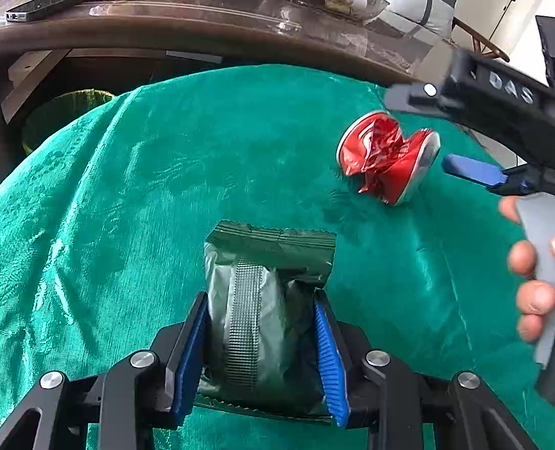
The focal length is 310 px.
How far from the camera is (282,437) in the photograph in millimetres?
109

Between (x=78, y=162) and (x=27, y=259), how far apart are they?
70 mm

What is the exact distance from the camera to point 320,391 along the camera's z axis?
8.8 cm

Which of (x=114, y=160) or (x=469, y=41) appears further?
(x=469, y=41)

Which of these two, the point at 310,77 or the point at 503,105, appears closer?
the point at 503,105

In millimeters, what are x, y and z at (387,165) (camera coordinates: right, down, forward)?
(70, -37, 186)

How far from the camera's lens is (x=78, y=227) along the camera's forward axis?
13.7 centimetres

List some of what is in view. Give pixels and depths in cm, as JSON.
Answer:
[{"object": "green liner", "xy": [65, 116], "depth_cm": 49.4}, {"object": "green cloth", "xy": [110, 202], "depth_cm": 15.1}, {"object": "dark green snack packet", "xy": [268, 298], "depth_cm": 9.6}, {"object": "crushed red soda can", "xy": [383, 160], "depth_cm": 18.5}, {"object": "long brown table", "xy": [180, 20], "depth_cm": 27.5}]

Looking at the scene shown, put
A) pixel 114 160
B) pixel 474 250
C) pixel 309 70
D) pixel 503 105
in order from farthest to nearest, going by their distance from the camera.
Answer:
pixel 309 70
pixel 474 250
pixel 114 160
pixel 503 105

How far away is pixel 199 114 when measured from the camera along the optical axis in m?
0.22

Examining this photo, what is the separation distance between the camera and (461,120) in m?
0.13

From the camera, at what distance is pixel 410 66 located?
40.2 cm

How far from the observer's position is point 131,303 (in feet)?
0.41

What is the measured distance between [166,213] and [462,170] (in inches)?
9.07

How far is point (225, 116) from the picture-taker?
227mm

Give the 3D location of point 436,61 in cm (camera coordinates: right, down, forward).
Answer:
(33.8, -34.4, 52.8)

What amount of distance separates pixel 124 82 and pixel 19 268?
0.62 m

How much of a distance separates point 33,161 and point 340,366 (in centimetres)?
19.9
